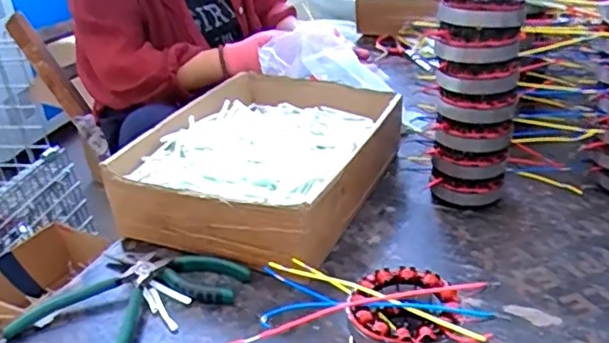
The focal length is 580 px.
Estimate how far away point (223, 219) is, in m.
0.654
